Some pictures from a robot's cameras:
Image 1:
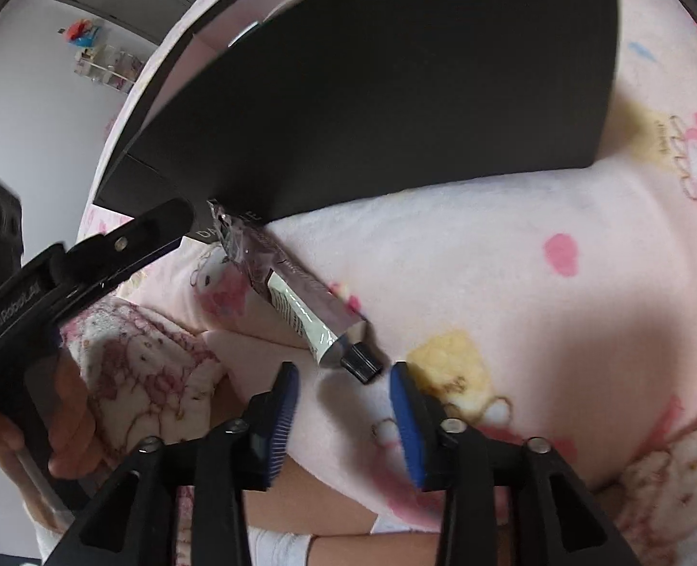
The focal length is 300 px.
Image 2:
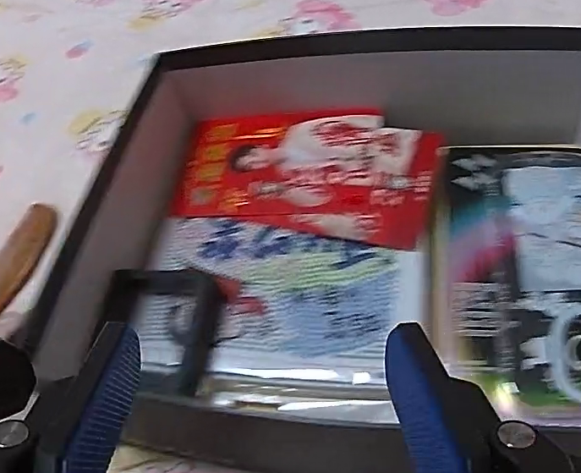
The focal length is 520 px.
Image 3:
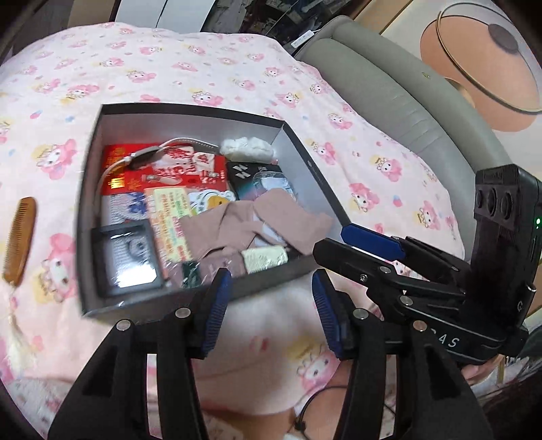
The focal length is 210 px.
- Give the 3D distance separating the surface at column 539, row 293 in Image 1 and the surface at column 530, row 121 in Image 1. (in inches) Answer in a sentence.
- From the surface at column 539, row 293 in Image 1 to the surface at column 530, row 121 in Image 1 it is 2.5 inches.
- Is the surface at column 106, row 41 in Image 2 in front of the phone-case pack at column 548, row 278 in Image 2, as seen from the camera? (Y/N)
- N
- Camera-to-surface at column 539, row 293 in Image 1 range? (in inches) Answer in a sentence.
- As far as I can tell, the surface at column 539, row 293 in Image 1 is 3.5 inches from the camera.
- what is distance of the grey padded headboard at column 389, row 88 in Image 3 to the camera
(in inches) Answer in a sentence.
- The photo places the grey padded headboard at column 389, row 88 in Image 3 at a depth of 27.5 inches.
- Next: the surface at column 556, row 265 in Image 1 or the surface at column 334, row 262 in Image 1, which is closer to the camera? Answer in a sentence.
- When the surface at column 556, row 265 in Image 1 and the surface at column 334, row 262 in Image 1 are compared by distance to the camera, the closer is the surface at column 556, row 265 in Image 1.
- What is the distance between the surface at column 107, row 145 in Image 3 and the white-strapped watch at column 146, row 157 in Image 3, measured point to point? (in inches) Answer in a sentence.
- The segment joining the surface at column 107, row 145 in Image 3 and the white-strapped watch at column 146, row 157 in Image 3 has a length of 2.6 inches.
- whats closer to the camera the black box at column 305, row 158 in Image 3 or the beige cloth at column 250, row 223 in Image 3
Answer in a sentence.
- In the depth comparison of the black box at column 305, row 158 in Image 3 and the beige cloth at column 250, row 223 in Image 3, the closer one is the beige cloth.
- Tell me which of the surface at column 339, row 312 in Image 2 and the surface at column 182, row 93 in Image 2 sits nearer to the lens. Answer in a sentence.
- The nearer to the camera, of the surface at column 339, row 312 in Image 2 and the surface at column 182, row 93 in Image 2, is the surface at column 339, row 312 in Image 2.
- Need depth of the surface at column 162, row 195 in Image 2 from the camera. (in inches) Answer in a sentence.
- From where the picture was taken, the surface at column 162, row 195 in Image 2 is about 13.6 inches away.
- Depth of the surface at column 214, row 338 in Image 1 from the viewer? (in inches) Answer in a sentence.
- The distance between the camera and the surface at column 214, row 338 in Image 1 comes out to 7.1 inches.
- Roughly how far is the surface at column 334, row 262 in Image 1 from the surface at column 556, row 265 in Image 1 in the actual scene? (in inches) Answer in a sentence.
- The Euclidean distance from the surface at column 334, row 262 in Image 1 to the surface at column 556, row 265 in Image 1 measures 3.9 inches.
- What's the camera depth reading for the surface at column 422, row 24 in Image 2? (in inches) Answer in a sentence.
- The distance from the camera to the surface at column 422, row 24 in Image 2 is 17.4 inches.
